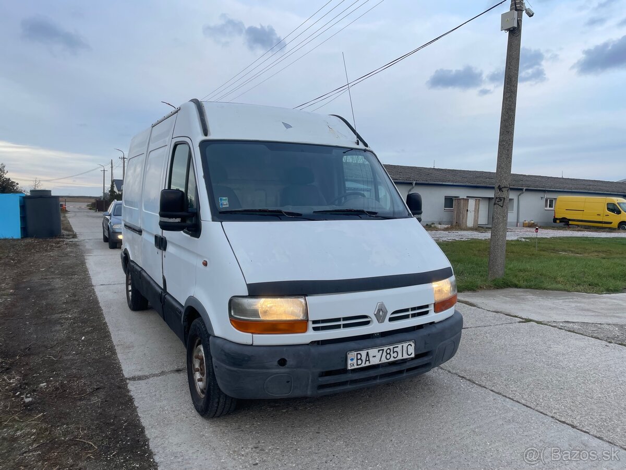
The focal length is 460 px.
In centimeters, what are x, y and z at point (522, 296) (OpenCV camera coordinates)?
(355, 105, 782)

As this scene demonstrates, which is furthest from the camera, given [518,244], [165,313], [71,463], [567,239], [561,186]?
[561,186]

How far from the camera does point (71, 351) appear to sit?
15.9ft

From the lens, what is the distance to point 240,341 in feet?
9.46

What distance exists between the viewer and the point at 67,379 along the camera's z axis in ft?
13.4

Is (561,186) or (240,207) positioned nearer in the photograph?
(240,207)

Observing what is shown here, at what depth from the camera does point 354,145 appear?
4551mm

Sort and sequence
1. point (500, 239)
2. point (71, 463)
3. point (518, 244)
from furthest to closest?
point (518, 244), point (500, 239), point (71, 463)

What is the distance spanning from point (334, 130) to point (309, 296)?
2220 millimetres

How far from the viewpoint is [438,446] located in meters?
3.01

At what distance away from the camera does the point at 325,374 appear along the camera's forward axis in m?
2.98

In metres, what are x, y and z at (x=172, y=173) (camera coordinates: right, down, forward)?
(-1.33, -0.58, 4.36)

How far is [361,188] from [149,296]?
2.65m

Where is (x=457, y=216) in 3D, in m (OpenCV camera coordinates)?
(9.03, -1.16, 28.77)

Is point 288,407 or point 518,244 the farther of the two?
point 518,244

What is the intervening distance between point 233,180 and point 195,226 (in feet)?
1.60

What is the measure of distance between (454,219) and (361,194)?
1039 inches

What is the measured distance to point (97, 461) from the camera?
2.82m

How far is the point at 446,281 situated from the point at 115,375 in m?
3.04

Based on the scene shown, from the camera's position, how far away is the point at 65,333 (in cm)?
548

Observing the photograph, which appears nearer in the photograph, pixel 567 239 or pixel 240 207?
pixel 240 207

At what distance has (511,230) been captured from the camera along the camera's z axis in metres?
27.8

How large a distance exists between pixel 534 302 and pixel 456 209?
2227 cm
